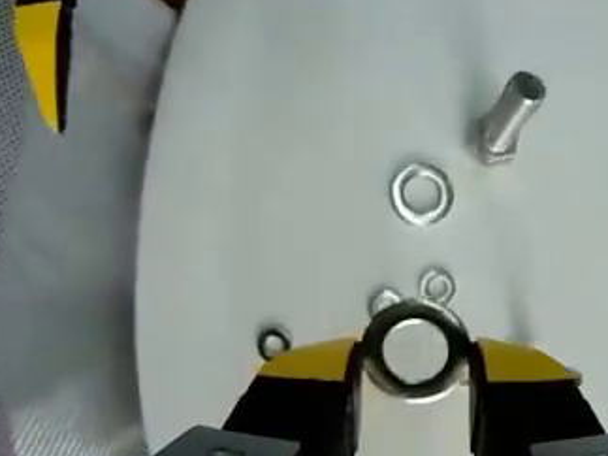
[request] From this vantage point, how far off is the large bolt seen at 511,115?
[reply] around 6.5 inches
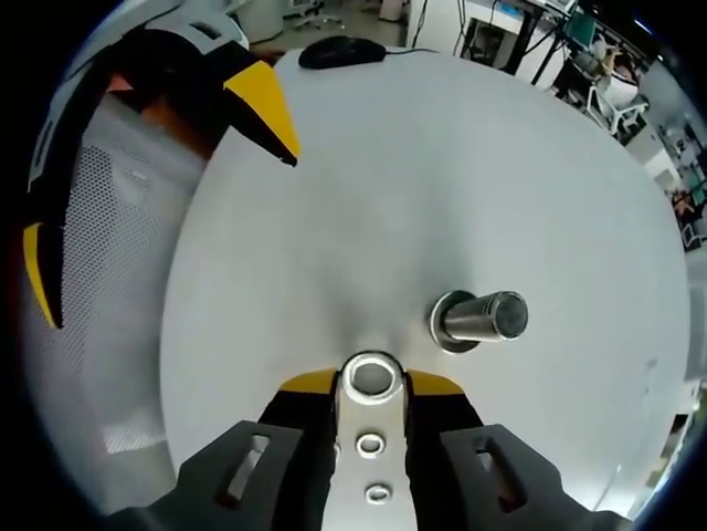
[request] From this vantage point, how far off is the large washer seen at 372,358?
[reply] around 4.8 inches
